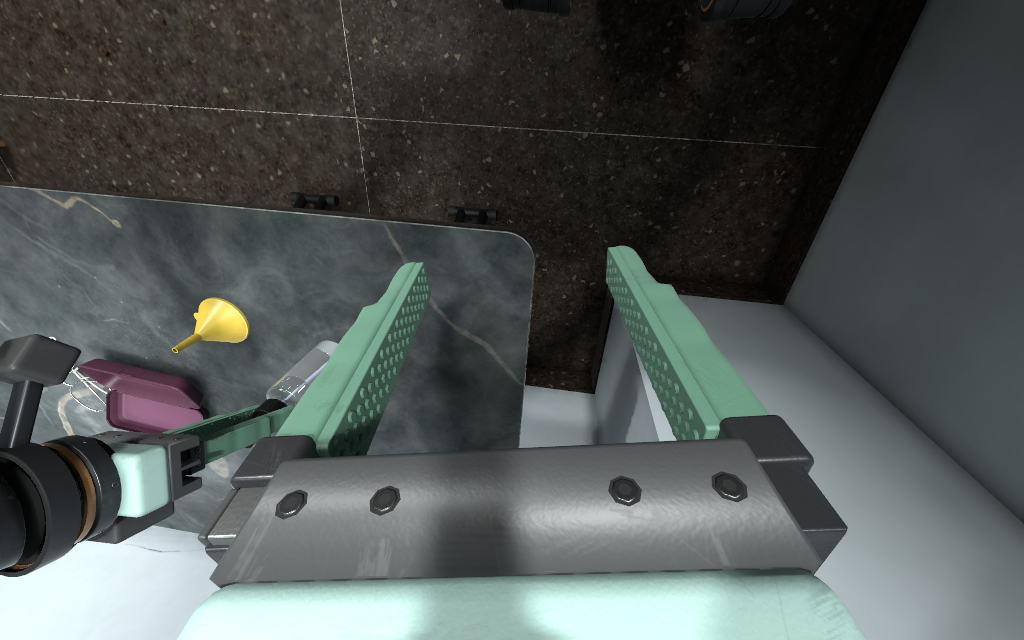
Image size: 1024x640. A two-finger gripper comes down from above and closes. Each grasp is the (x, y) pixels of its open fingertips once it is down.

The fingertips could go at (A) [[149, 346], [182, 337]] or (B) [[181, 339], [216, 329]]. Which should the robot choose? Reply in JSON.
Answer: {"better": "B", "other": "misses"}

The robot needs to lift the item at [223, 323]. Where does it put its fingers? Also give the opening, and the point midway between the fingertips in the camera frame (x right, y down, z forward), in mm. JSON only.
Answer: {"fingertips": [[185, 319], [215, 347]], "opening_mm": 43, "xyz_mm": [-362, 16, 427]}

